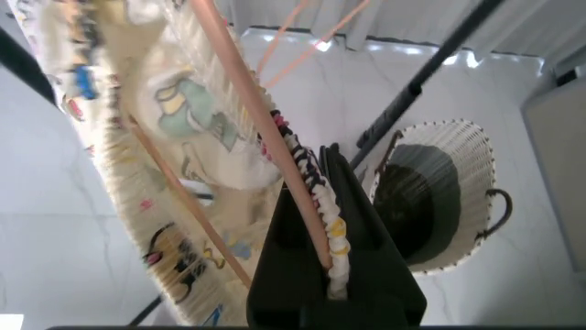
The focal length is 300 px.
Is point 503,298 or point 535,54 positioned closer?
point 503,298

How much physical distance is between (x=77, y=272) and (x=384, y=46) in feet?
5.244

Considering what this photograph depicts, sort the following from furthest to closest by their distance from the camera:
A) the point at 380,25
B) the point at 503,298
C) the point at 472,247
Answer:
the point at 380,25
the point at 503,298
the point at 472,247

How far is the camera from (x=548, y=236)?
126.2 cm

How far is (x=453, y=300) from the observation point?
44.54 inches

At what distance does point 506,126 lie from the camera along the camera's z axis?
1416mm

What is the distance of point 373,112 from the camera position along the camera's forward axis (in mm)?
1349

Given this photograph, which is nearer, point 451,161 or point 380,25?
point 451,161

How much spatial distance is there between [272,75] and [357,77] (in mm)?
400

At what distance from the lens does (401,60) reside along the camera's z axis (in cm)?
145.4

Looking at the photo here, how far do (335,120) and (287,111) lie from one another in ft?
0.703

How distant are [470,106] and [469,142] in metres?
0.648

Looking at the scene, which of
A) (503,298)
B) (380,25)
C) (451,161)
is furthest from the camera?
(380,25)

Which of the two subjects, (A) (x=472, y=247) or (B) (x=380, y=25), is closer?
(A) (x=472, y=247)

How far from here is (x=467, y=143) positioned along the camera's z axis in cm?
90.8

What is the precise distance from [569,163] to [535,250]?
404mm

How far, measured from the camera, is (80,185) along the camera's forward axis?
3.623 feet

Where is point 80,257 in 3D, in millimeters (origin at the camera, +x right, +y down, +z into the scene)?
(-738, 327, 1031)

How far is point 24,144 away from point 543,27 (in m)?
2.272

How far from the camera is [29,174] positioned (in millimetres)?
1094

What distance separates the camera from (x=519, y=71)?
1.523 metres

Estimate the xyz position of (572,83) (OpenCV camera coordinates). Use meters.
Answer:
(1.217, -0.345, 1.256)

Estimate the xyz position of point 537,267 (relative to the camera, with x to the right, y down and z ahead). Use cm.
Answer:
(102.8, 42.9, 121.3)
